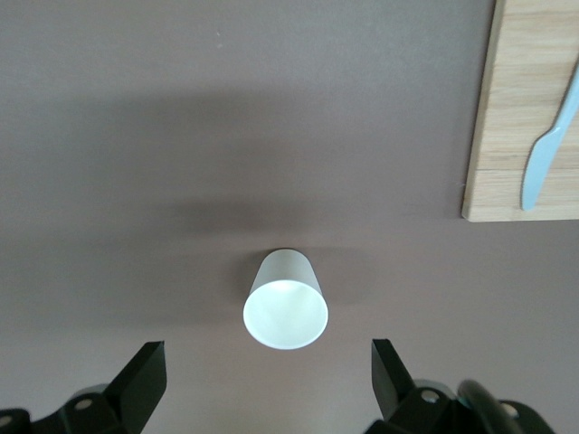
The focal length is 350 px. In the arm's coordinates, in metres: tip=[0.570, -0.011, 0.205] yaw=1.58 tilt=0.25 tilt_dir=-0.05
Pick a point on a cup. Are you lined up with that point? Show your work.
Cup: at (286, 307)
Spot straight below the gripper: (281, 204)
Offset right in the image: about 0.004 m
Offset up in the image: about -0.100 m
Image right, in the arm's axes = (cos(yaw), sin(yaw)) = (cos(1.58), sin(1.58)) = (-0.009, 1.000)
Image up, in the arm's axes = (-sin(yaw), cos(yaw)) = (-1.000, -0.009)
Move = offset right * image right + offset up * image up = 0.004 * (-0.009, 1.000) + (-0.100) * (-1.000, -0.009) = (0.100, 0.005) m
Goal = tip + move = (0.570, -0.011) + (0.100, 0.005) = (0.670, -0.006) m
Length of the move = sqrt(0.100^2 + 0.005^2) = 0.100 m
Lined up (within 0.02 m)? 0.100 >= 0.02, so no
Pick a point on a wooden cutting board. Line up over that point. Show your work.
Wooden cutting board: at (534, 42)
Spot straight below the gripper: (281, 204)
Offset right in the image: about 0.216 m
Offset up in the image: about 0.146 m
Image right, in the arm's axes = (cos(yaw), sin(yaw)) = (cos(1.58), sin(1.58)) = (-0.009, 1.000)
Image up, in the arm's axes = (-sin(yaw), cos(yaw)) = (-1.000, -0.009)
Move = offset right * image right + offset up * image up = 0.216 * (-0.009, 1.000) + 0.146 * (-1.000, -0.009) = (-0.148, 0.215) m
Goal = tip + move = (0.570, -0.011) + (-0.148, 0.215) = (0.422, 0.204) m
Length of the move = sqrt((-0.148)^2 + 0.215^2) = 0.261 m
Already lined up (within 0.02 m)? 0.261 >= 0.02, so no
